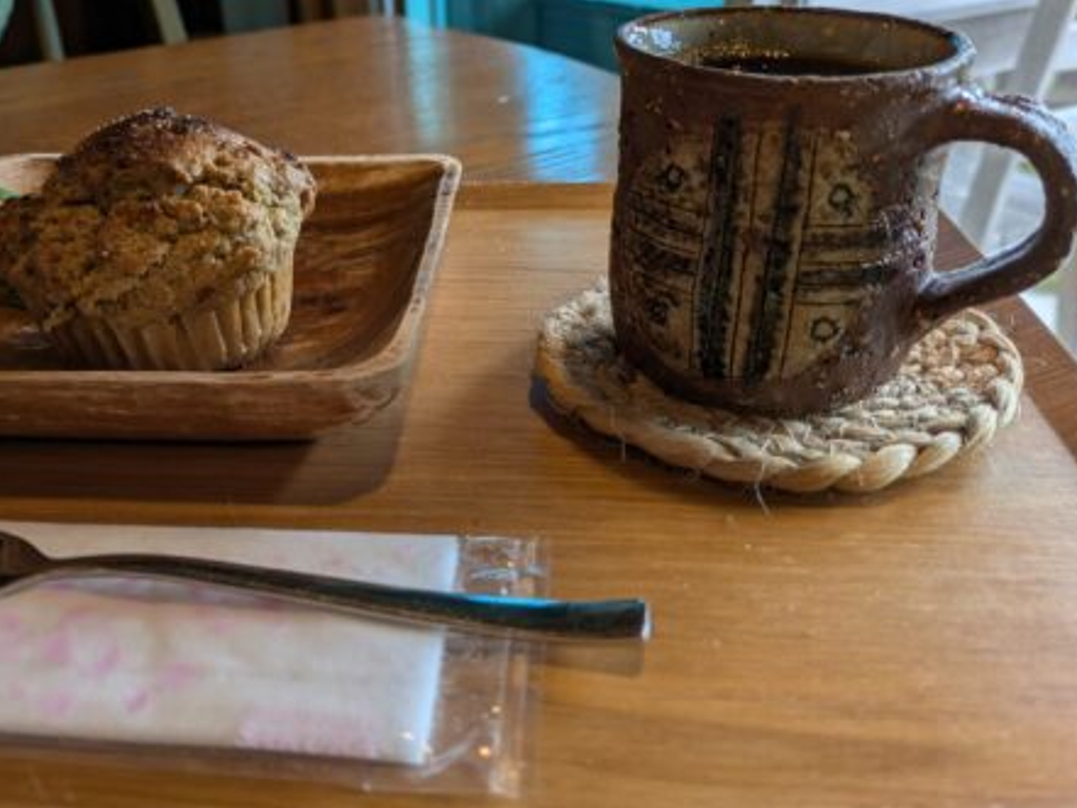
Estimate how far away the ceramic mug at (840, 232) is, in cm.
23.8
